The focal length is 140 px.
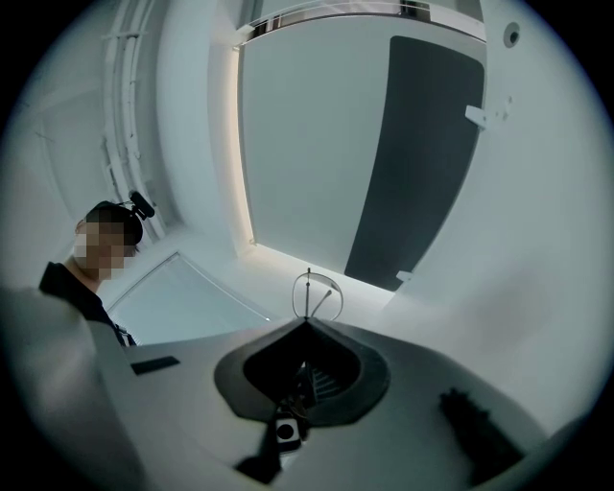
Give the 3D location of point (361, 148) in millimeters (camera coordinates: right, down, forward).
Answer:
(186, -341, 438)

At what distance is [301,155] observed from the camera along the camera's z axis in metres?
0.550

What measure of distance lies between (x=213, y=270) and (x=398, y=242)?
110.2 centimetres

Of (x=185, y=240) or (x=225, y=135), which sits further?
(x=185, y=240)

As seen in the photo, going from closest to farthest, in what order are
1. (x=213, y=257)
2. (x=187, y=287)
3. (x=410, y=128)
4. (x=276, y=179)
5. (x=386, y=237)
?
(x=410, y=128)
(x=386, y=237)
(x=276, y=179)
(x=187, y=287)
(x=213, y=257)

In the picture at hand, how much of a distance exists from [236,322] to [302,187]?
2.509ft

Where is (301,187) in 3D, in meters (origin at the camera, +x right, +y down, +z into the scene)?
(-0.031, -0.262, 0.633)

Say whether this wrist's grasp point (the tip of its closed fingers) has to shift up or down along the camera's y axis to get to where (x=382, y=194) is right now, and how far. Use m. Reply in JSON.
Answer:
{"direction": "up", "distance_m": 0.198}

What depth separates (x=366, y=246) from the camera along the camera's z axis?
49.6cm

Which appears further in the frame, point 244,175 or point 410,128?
point 244,175

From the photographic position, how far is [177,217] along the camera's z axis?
136.1 centimetres

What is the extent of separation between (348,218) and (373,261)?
0.216 meters

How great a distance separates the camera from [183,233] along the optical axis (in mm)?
1241

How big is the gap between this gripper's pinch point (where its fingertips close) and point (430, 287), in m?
0.434

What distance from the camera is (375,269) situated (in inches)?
21.01

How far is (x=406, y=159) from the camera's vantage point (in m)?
0.298

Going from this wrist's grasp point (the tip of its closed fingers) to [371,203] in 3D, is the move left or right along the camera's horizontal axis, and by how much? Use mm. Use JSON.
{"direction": "right", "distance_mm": 197}

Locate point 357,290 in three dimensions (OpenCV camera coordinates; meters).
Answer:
(0.280, 0.261, 0.786)

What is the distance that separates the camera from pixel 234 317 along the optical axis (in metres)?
0.685

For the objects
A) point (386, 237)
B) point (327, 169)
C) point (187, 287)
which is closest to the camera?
point (386, 237)

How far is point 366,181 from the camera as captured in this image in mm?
494

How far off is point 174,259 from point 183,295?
0.457 meters

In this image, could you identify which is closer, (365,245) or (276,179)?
(365,245)

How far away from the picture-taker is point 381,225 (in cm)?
43.1

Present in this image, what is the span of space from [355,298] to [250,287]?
0.614 metres

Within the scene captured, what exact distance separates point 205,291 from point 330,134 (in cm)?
108.1

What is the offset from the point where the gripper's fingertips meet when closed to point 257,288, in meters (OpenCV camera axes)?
(-0.298, 0.208, 0.713)
